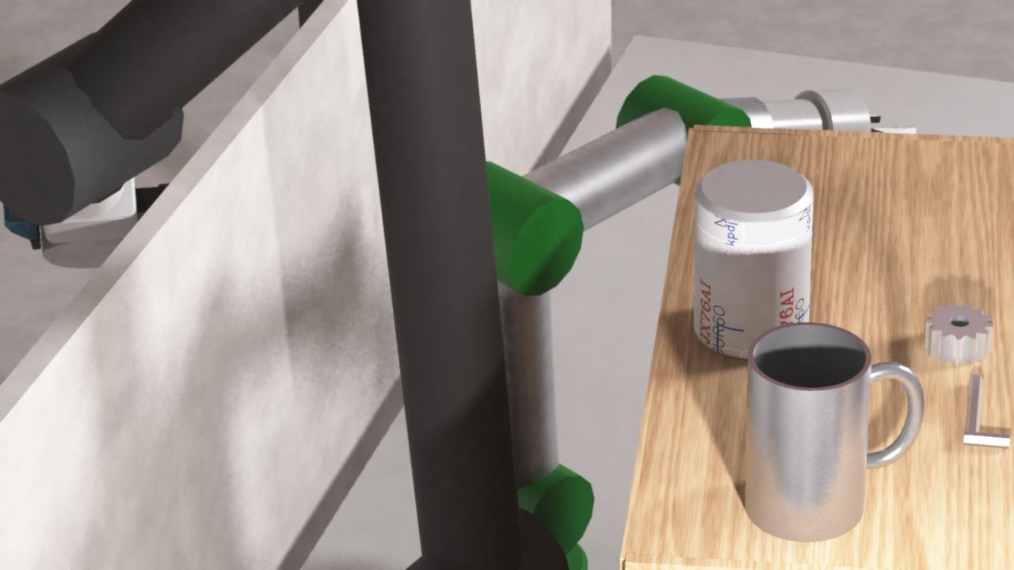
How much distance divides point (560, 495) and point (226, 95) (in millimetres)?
2681

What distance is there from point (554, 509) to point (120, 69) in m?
0.561

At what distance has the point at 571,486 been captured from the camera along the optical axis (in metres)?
2.228

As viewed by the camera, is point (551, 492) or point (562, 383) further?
point (562, 383)

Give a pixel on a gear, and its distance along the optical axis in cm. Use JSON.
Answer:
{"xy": [958, 334], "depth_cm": 178.0}

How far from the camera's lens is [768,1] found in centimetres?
504.4

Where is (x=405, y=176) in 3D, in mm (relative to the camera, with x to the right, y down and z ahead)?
(-69, -74, 1919)

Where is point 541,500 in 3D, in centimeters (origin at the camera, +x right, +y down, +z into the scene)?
(2.7, 16.9, 220.7)

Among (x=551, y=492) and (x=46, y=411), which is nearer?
(x=46, y=411)

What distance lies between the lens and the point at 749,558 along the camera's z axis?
162.6 cm

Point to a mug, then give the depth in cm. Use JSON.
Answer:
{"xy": [815, 429], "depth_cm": 159.4}

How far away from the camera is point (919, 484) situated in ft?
5.514

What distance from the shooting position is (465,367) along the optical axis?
1.996 m

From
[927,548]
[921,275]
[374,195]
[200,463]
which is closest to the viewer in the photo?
[927,548]

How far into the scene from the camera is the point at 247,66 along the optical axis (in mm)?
4893

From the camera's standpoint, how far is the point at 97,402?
1987 mm

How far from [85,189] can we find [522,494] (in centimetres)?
49.8

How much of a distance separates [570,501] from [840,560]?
0.630m

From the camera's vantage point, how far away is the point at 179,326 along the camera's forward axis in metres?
2.107
